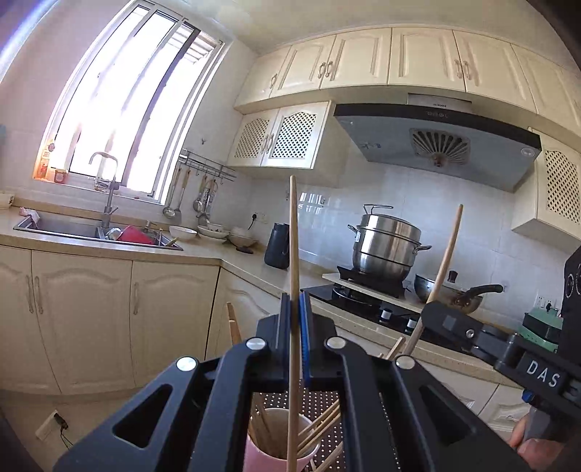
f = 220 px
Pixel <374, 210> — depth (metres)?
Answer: 1.195 metres
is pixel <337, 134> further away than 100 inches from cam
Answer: No
